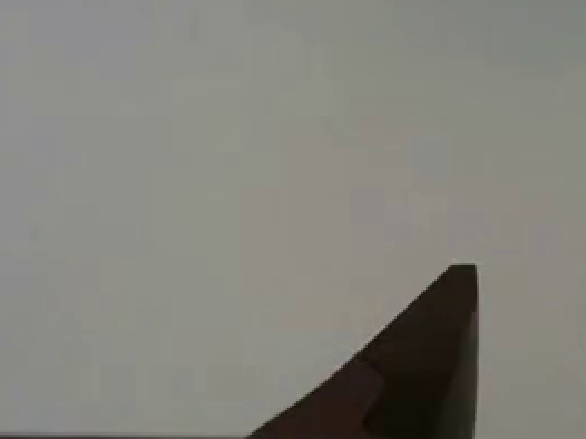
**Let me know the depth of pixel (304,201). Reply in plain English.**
Pixel (304,201) sits 24.5 cm from the camera.

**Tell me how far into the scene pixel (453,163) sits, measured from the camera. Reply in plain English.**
Judging by eye, pixel (453,163) is 24.2 cm from the camera.

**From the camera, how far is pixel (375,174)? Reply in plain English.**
The z-distance from the camera to pixel (375,174) is 24.5 cm.

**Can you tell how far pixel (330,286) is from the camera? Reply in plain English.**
From the lens, pixel (330,286) is about 23.5 cm away.

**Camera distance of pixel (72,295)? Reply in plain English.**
The distance from the camera to pixel (72,295) is 24.4 cm.

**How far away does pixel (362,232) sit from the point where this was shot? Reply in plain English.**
Pixel (362,232) lies at roughly 23.9 cm from the camera.

